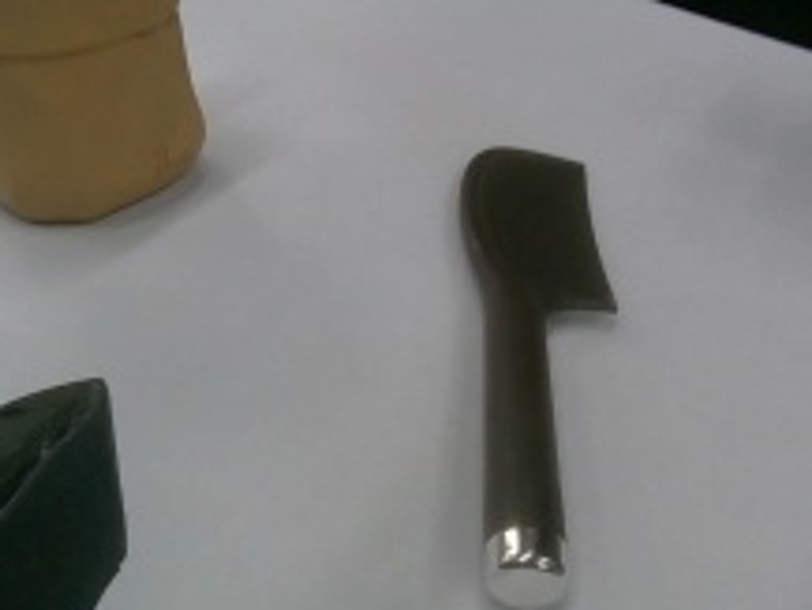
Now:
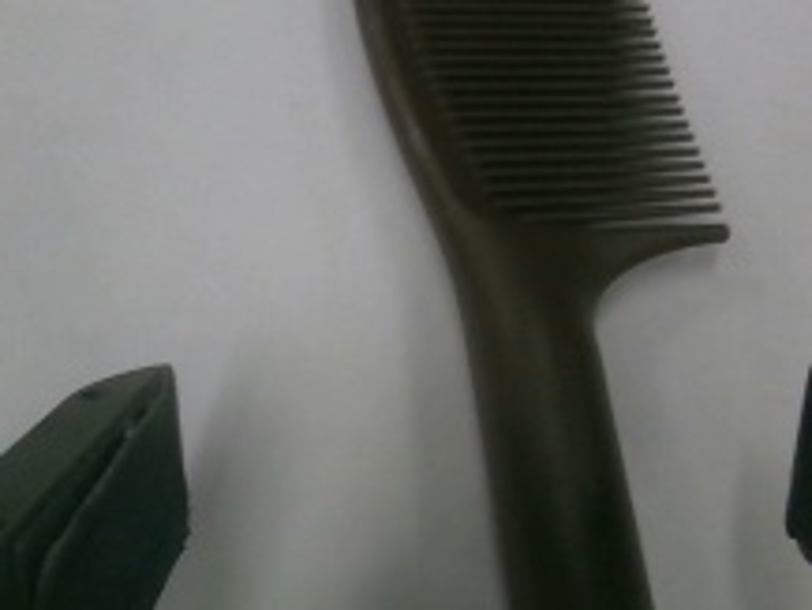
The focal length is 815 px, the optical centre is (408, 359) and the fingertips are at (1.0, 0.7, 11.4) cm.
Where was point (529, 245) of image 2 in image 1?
[517, 282]
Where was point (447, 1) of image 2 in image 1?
[497, 191]
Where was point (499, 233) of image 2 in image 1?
[504, 276]
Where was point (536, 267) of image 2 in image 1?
[520, 290]
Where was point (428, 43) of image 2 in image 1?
[486, 203]
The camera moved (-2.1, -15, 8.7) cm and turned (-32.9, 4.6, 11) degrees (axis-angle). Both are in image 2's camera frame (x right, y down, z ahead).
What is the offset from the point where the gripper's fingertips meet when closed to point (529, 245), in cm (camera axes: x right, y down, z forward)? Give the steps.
In image 1: (517, 282)
Lens distortion: small
Corrected for the turn = (517, 282) rotated by (32.9, -4.6, -11) degrees = (395, -299)
Shift in y = -299 − 245 = -544 px
Pixels from centre = -299 − 359 = -658 px
Depth = (focal length × move down − pixels from centre × move ahead) ÷ shift = (815 × (-15) − (-658) × 8.7) ÷ (-544) = (-12225 − (-5724.6)) ÷ (-544) = -6500.4 ÷ (-544) = 11.9 cm
Right of the camera = (x − centre x) × depth ÷ focal length = (529 − 408) × 11.9 ÷ 815 = 1.8 cm
Down from the camera = (y − centre y) × depth ÷ focal length = (245 − 359) × 11.9 ÷ 815 = -1.7 cm
Offset = (right, down, depth) − fingertips = (1.8, -1.7, 11.9) − (1.0, 0.7, 11.4) = (0.8, -2.4, 0.5) cm
Between the fingers? no
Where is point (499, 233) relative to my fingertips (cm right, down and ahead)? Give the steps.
In image 1: (504, 276)
Lens distortion: small
Corrected for the turn = (504, 276) rotated by (32.9, -4.6, -11) degrees = (377, -306)
Shift in y = -306 − 233 = -539 px
Pixels from centre = -306 − 359 = -665 px
Depth = (focal length × move down − pixels from centre × move ahead) ÷ shift = (815 × (-15) − (-665) × 8.7) ÷ (-539) = (-12225 − (-5785.5)) ÷ (-539) = -6439.5 ÷ (-539) = 11.9 cm
Right of the camera = (x − centre x) × depth ÷ focal length = (499 − 408) × 11.9 ÷ 815 = 1.3 cm
Down from the camera = (y − centre y) × depth ÷ focal length = (233 − 359) × 11.9 ÷ 815 = -1.8 cm
Offset = (right, down, depth) − fingertips = (1.3, -1.8, 11.9) − (1.0, 0.7, 11.4) = (0.3, -2.5, 0.5) cm
Between the fingers? no
